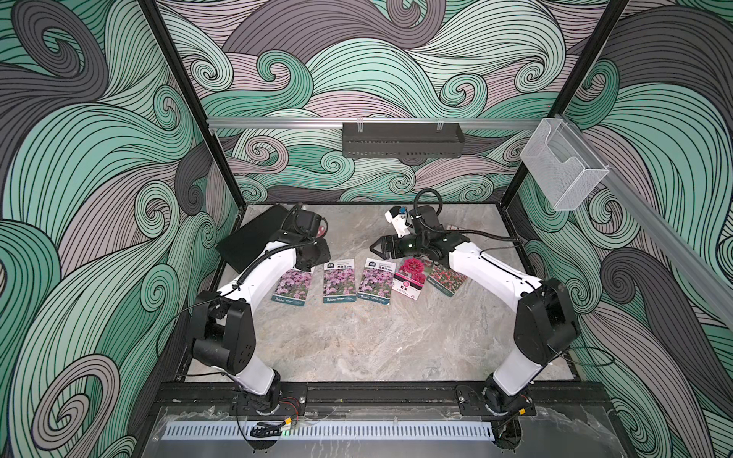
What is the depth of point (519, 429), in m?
0.708
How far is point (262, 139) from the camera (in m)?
1.033
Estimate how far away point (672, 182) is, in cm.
60.2
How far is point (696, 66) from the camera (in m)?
0.561
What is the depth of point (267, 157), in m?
1.103
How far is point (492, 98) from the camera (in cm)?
92.1
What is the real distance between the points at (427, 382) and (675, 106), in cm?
87.9
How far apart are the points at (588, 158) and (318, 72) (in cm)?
83.3
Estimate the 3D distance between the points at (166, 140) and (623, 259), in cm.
128.8
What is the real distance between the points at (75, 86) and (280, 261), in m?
0.540
